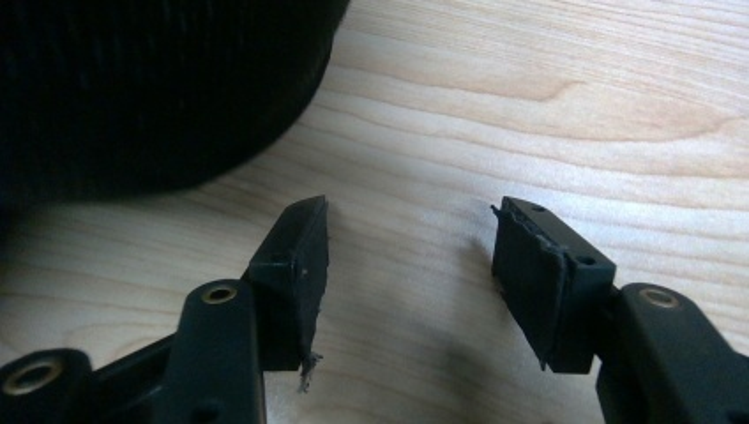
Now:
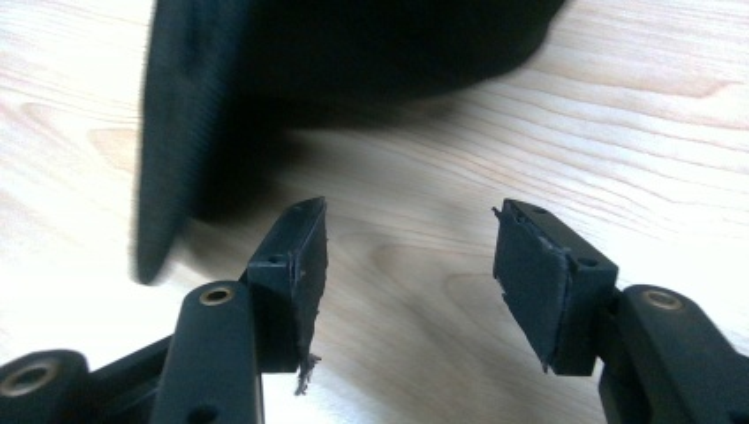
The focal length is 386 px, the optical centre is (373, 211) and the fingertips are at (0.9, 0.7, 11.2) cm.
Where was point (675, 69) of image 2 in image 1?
[517, 67]
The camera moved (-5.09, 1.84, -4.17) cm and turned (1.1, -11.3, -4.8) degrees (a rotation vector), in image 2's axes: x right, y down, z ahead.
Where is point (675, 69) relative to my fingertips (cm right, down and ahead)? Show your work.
Match in image 1: (517, 67)
Lens distortion: small
Corrected for the turn = (517, 67) rotated by (-1.1, 11.3, 4.8) degrees = (623, 78)
Parallax in x = 623 - 675 = -52 px
Pixels from centre = 623 - 373 = 250 px
Depth = (focal length * move right - pixels from centre * move ahead) / parallax = (386 * (-5.09) - 250 * (-4.17)) / (-52) = (-1964.74 - (-1042.5)) / (-52) = -922.24 / (-52) = 17.7 cm
Right of the camera ≈ 14.0 cm
Down from the camera ≈ -6.6 cm
From the fingertips = (right, down, depth) - fingertips = (14.0, -6.6, 17.7) - (0.9, 0.7, 11.2) = (13.1, -7.3, 6.5) cm
If I closed now, would that point be between the fingertips? no
